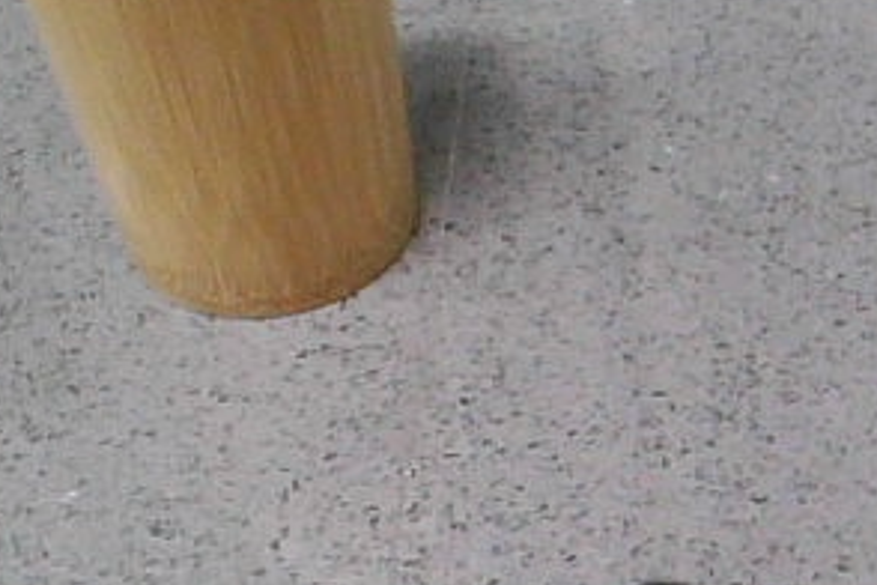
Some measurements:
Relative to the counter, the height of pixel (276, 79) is 3.0 inches.
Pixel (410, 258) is 0.0 inches above the counter.
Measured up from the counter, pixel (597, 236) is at 0.0 inches.
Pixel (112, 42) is 3.7 inches above the counter.
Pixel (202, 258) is 1.0 inches above the counter.
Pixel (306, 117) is 2.5 inches above the counter.
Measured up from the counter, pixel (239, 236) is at 1.3 inches.
